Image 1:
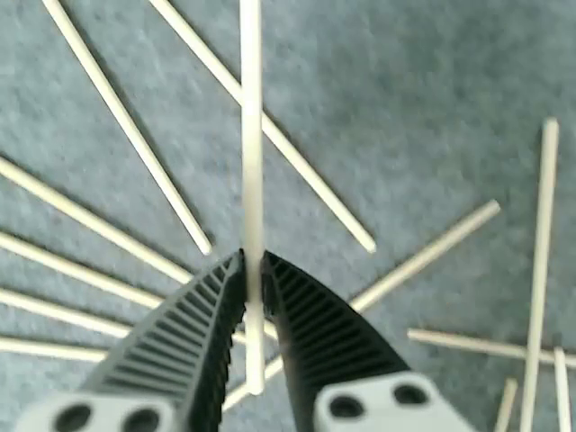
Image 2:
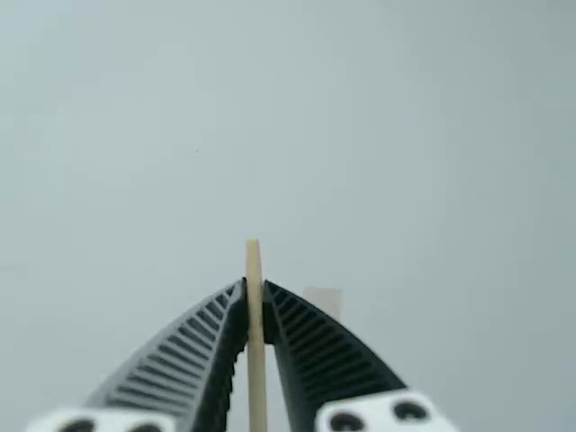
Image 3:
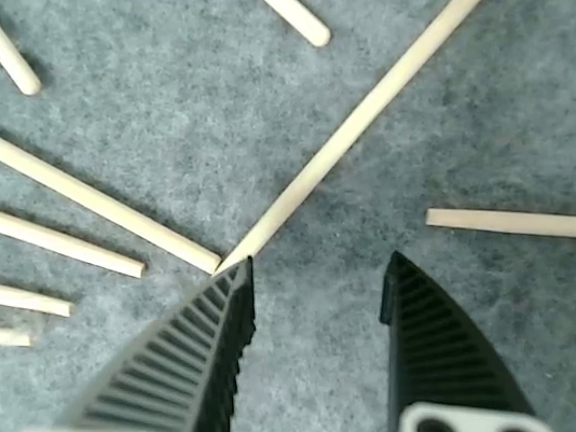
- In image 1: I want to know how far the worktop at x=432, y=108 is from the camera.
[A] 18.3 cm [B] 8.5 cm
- A
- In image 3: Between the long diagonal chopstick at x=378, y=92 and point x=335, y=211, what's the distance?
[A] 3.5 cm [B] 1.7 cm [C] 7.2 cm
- A
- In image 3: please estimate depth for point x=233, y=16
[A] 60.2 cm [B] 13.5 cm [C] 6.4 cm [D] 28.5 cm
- B
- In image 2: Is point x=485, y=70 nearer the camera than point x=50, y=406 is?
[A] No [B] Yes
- A
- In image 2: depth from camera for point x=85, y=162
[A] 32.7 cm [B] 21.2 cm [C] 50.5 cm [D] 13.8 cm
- C
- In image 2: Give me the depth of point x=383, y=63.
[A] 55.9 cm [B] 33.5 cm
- A
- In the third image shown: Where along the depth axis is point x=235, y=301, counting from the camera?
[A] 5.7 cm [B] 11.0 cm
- B
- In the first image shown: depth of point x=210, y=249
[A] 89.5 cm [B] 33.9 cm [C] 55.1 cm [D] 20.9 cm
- D
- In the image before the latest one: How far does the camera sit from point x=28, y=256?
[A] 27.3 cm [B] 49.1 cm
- B
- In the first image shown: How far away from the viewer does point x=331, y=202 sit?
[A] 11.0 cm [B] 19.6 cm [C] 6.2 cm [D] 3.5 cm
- B
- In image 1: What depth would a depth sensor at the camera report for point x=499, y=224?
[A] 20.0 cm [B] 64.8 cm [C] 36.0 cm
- A
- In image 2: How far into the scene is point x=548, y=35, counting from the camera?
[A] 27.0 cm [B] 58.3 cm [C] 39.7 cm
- B
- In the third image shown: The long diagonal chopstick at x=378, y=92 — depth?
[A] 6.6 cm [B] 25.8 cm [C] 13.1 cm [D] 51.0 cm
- C
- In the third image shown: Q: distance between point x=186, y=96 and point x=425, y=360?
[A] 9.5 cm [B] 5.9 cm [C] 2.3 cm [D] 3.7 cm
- A
